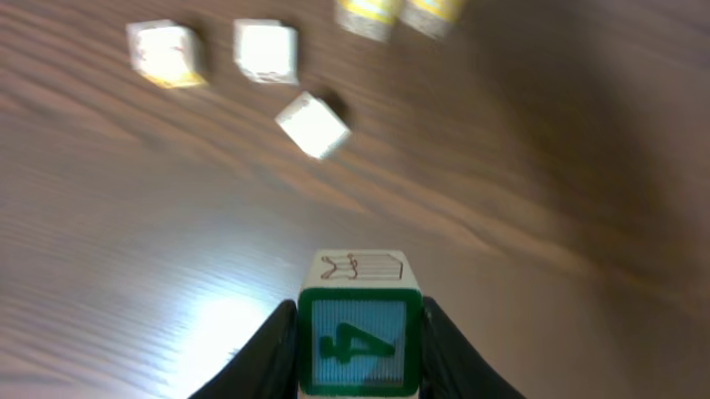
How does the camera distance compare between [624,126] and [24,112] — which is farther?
[624,126]

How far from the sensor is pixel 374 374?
0.082 m

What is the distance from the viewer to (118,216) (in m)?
0.263

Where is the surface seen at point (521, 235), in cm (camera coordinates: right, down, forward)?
(13.3, 2.9, 28.0)

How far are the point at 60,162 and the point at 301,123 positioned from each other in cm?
18.2

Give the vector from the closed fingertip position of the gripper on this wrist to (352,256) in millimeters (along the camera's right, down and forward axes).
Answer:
(0, -17, 15)

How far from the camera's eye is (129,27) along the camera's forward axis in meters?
0.262

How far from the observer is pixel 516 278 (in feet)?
0.917

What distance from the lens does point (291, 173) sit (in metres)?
0.269

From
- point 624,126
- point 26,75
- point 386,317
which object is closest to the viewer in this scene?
point 386,317

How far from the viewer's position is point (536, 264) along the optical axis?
28.0 centimetres

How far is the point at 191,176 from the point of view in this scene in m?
0.265

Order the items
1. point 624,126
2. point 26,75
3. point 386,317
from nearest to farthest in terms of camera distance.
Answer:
point 386,317 → point 26,75 → point 624,126

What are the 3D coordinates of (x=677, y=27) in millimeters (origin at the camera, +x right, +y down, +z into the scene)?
(261, -137, 286)

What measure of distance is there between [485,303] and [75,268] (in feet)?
1.009

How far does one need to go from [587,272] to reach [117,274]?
1.181 ft

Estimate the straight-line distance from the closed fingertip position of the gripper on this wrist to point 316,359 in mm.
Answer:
15

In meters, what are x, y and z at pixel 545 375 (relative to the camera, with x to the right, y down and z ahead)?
(0.153, 0.140, 0.281)

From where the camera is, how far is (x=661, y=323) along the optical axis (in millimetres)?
286

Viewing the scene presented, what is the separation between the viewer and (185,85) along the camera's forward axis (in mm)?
264

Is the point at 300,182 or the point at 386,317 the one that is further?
the point at 300,182

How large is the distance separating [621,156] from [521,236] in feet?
0.341

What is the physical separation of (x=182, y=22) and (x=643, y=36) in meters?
0.359

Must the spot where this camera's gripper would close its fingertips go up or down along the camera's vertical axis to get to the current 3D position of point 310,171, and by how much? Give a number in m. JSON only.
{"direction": "up", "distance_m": 0.055}

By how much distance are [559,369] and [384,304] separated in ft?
0.910

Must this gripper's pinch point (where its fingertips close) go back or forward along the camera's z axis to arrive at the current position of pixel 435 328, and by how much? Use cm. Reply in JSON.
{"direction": "back", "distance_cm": 1.8}
